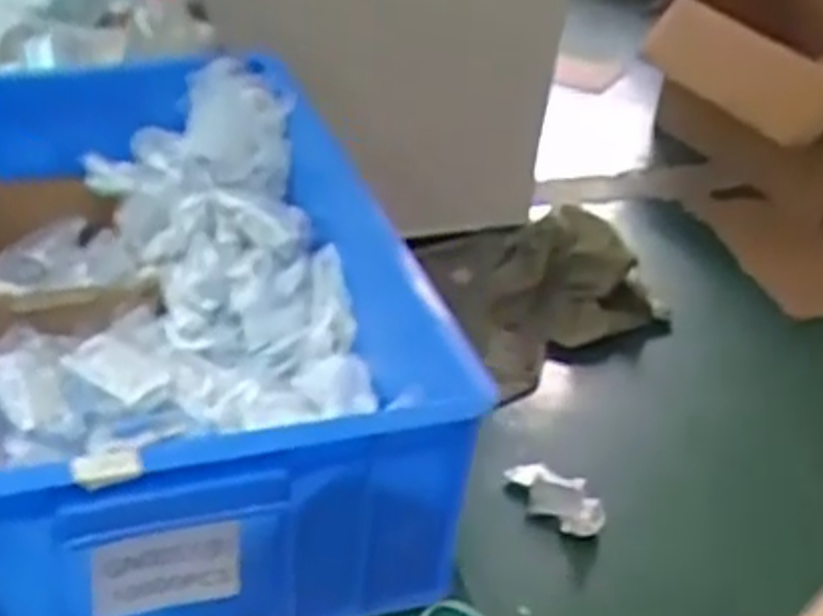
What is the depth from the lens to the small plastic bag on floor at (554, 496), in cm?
181.3
